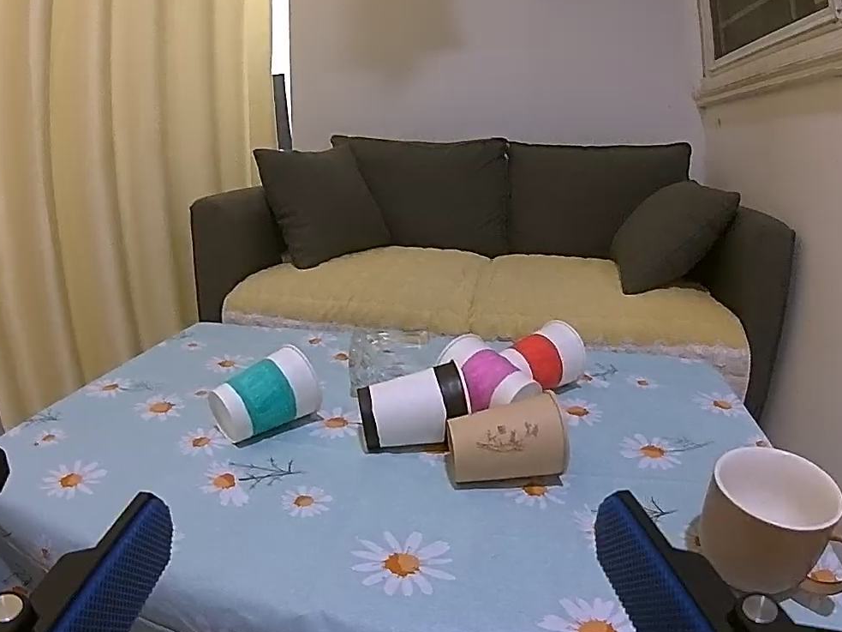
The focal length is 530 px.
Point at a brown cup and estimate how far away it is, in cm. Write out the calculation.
Pixel: (516, 441)
Edges: (448, 446), (566, 432)
Apparent size = sqrt((566 - 448)**2 + (446 - 432)**2) = 119 px
Real size ~ 9.1 cm
Distance = focal length * real size / apparent size = 530 * 9.1 / 119 = 40.5 cm
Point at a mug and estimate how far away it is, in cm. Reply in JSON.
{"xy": [754, 553], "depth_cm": 23.9}
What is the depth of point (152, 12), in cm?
109.0
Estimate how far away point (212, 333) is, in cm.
79.2
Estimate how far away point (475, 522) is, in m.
0.363
